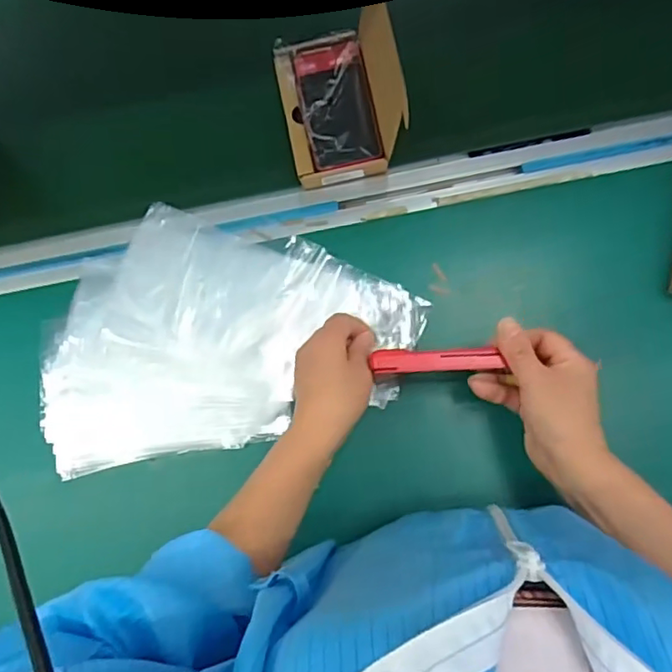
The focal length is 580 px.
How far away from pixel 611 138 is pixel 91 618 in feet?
1.822

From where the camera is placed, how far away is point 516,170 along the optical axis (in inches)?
21.31

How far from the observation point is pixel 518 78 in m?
0.789

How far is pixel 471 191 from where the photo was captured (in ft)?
1.743

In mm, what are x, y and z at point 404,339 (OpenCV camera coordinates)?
(60, 3, 513)

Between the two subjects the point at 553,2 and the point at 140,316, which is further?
the point at 553,2

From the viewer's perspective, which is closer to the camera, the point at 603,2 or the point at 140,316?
the point at 140,316

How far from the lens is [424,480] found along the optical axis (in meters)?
0.505

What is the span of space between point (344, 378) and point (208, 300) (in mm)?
167

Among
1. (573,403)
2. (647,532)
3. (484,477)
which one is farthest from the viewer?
(484,477)

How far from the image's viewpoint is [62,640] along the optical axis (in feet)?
0.925

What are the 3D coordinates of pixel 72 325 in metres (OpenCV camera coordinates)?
(-0.244, -0.010, 0.539)

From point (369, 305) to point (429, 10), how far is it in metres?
0.535

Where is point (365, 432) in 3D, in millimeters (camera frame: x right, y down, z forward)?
(26, 84, 508)

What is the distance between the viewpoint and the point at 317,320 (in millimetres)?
517

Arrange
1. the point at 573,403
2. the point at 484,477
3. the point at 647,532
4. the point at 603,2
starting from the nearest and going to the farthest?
the point at 647,532 → the point at 573,403 → the point at 484,477 → the point at 603,2

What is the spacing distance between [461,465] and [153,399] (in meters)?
0.277

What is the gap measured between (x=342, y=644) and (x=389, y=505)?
0.963ft

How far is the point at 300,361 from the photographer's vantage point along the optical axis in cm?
46.5

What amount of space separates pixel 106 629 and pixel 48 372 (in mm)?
302

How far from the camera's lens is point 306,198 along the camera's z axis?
55.0cm

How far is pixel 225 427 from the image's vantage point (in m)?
0.511

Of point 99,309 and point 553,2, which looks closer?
point 99,309
